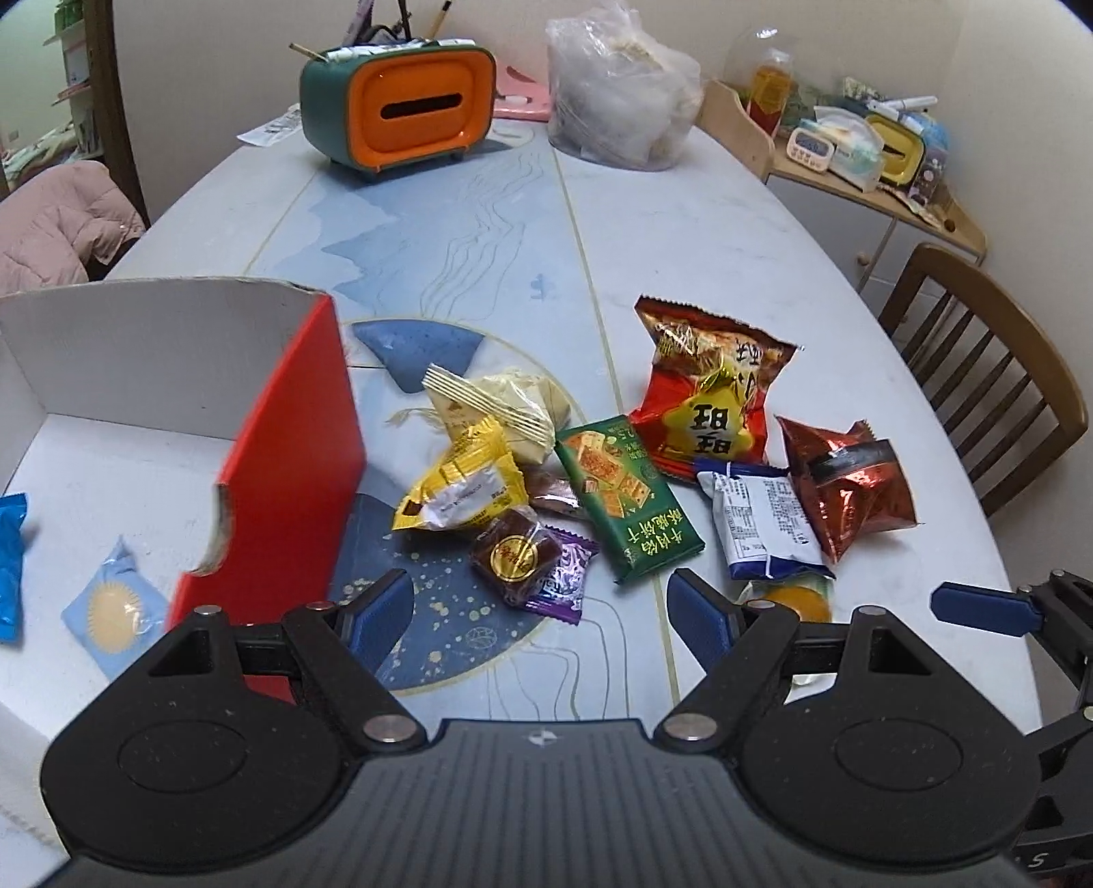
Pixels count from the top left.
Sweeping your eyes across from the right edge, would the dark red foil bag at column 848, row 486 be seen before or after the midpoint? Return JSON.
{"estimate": "before"}
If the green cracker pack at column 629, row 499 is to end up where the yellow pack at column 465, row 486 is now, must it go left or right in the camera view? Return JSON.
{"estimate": "left"}
